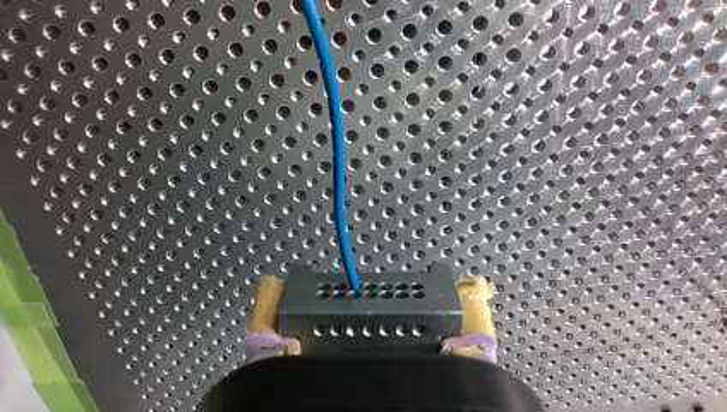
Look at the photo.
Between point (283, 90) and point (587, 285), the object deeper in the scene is point (587, 285).
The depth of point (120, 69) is 30 cm.
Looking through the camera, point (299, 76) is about 31 cm away.
